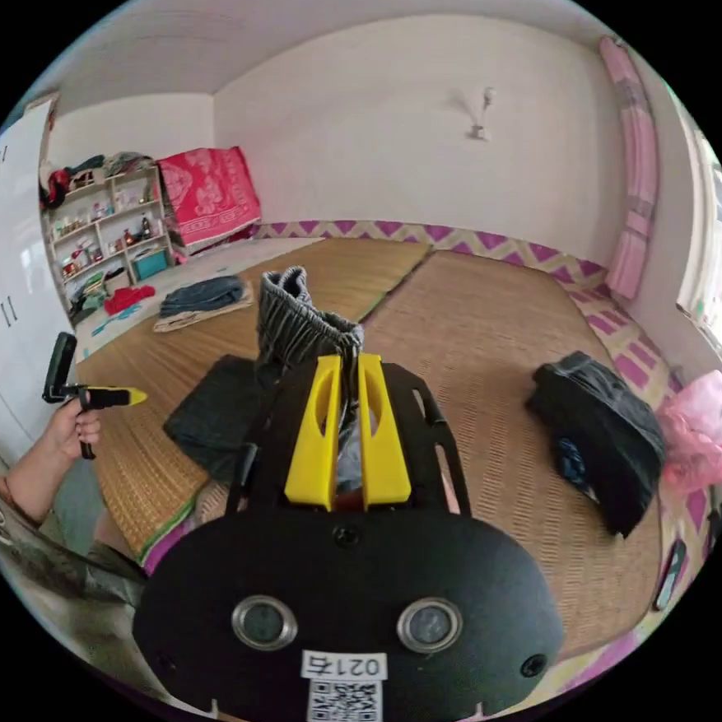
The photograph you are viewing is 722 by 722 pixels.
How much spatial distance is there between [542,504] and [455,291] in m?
1.079

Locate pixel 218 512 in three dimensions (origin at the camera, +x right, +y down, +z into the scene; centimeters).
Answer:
(-27.2, 29.2, 34.5)

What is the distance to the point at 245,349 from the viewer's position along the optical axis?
29.28 inches

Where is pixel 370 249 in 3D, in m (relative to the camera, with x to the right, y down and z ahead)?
(0.085, -0.921, 1.824)

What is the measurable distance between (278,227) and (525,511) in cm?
332.8

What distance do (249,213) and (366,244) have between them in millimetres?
1757

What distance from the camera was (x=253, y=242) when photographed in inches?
100.31

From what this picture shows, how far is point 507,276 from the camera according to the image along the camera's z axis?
1.434 meters

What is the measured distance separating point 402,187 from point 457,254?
2.677ft

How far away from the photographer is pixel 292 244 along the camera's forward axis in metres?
2.202

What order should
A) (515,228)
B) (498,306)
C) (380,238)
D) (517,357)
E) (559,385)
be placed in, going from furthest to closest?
(380,238), (515,228), (498,306), (517,357), (559,385)

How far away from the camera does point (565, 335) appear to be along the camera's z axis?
2.801 feet

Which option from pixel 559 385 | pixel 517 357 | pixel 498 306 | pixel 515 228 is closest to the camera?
pixel 559 385

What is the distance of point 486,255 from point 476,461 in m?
2.018

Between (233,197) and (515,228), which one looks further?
(233,197)

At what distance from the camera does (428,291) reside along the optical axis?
1.158 metres

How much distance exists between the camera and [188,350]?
0.751m

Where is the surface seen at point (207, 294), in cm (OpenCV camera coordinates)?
(-78.8, -34.1, 102.2)

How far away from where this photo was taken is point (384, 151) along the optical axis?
165.1 cm

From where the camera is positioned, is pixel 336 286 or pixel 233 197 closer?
pixel 336 286

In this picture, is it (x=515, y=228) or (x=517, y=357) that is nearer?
(x=517, y=357)

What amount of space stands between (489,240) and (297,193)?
6.974ft

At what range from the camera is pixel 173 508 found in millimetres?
326
